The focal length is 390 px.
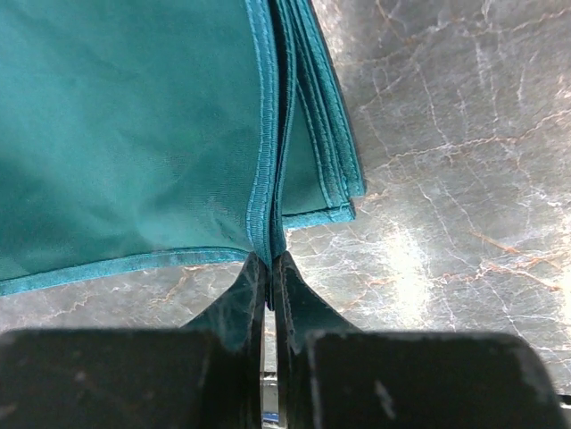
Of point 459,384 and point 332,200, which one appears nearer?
point 459,384

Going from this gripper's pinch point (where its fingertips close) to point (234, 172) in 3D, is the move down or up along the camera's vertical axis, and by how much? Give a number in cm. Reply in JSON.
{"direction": "up", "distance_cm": 3.5}

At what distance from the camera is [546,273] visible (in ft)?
0.517

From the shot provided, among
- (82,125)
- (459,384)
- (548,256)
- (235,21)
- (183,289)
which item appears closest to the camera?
(459,384)

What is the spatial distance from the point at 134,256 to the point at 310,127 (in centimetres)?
13.7

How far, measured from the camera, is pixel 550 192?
136 millimetres

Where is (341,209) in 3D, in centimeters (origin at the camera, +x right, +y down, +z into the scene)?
(2.3, -0.2, 16.3)

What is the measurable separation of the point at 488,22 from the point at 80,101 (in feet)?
0.533

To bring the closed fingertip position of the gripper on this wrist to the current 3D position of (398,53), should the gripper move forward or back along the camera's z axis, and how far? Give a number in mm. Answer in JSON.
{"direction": "back", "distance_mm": 27}

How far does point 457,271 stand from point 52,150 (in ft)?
0.678

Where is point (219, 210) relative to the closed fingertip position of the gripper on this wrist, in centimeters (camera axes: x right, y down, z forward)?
(-2.4, -1.9, 2.6)

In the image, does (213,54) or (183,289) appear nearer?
(213,54)

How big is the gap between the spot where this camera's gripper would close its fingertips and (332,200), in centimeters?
3.6

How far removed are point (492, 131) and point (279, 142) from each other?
72 millimetres

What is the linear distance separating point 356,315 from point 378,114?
0.119 meters

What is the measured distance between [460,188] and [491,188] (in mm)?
10

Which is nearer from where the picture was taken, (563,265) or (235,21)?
(235,21)

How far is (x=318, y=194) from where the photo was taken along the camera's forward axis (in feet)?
0.527

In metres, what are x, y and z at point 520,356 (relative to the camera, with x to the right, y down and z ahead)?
(0.020, 0.012, 0.033)

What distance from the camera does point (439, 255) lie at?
0.552 ft

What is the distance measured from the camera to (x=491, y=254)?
0.160m

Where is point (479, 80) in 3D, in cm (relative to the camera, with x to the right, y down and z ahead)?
(6.0, -4.1, 12.0)

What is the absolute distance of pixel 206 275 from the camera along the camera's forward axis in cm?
23.2

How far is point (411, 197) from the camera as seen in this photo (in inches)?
6.07

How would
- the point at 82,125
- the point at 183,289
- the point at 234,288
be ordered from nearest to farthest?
the point at 234,288
the point at 82,125
the point at 183,289

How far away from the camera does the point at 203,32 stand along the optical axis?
136 millimetres

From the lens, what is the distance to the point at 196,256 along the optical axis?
8.24 inches
